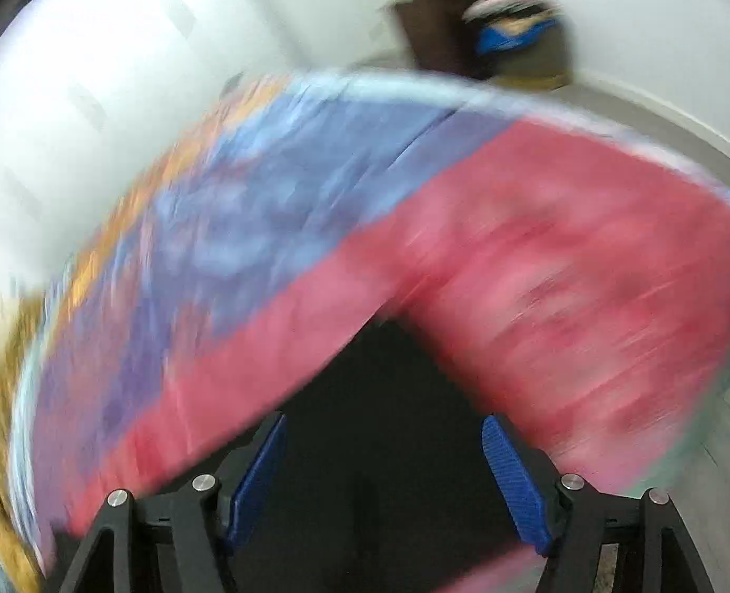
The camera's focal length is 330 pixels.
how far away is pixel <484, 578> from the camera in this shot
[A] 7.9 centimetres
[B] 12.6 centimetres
A
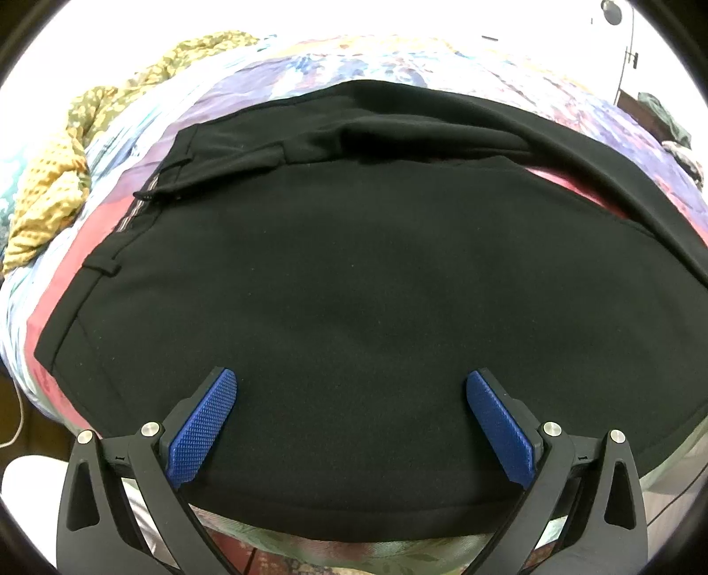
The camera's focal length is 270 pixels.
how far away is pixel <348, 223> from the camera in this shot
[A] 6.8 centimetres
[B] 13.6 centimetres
B
